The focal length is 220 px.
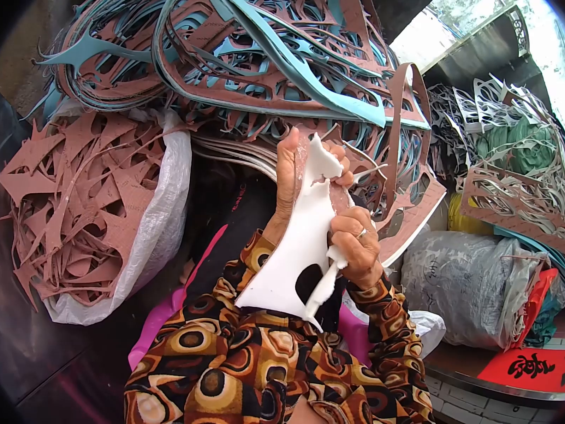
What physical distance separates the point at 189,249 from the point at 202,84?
574 mm

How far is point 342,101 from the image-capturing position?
1.412ft

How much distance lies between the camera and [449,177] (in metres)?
1.07

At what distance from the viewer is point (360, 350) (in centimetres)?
35.0

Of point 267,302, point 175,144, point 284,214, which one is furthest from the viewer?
point 175,144

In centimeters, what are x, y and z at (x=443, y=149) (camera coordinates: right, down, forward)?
(100.5, -40.1, 104.6)

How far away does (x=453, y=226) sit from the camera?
1042 mm

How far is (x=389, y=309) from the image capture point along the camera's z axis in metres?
0.28

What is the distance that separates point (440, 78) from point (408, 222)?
4.152 feet

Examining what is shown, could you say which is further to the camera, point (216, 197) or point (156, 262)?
point (216, 197)

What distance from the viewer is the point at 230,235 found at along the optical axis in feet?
1.42

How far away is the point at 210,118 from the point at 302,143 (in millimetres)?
236

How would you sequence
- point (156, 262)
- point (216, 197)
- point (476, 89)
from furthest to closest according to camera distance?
1. point (476, 89)
2. point (216, 197)
3. point (156, 262)

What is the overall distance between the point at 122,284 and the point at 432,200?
87.0cm

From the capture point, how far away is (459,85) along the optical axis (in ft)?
3.21

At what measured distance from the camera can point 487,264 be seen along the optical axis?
0.50 m

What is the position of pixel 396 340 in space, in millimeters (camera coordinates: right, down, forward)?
(187, 212, 277)

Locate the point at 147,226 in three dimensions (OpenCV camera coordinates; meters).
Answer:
(-0.208, 0.021, 0.287)

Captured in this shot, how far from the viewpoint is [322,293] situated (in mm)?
231

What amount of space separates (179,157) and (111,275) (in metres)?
0.26

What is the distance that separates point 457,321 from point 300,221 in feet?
2.52

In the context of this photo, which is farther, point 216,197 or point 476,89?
point 476,89
